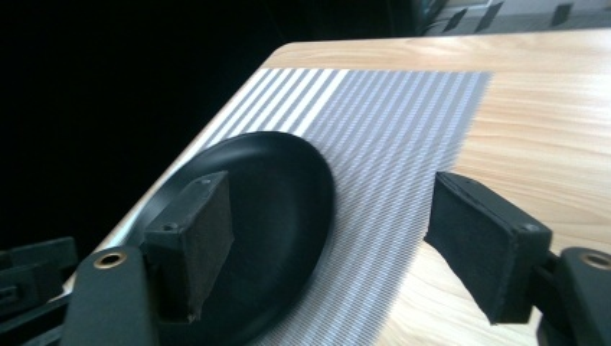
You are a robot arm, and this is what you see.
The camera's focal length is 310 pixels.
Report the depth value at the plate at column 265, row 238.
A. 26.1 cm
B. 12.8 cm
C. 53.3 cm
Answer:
A
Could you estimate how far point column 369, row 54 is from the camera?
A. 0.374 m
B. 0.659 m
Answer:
A
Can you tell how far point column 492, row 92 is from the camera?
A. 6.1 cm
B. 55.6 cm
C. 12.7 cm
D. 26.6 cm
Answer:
D
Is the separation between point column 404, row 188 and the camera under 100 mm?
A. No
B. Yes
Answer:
A
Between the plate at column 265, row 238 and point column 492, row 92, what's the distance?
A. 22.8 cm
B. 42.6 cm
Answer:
A
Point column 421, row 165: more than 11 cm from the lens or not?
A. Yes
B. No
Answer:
A
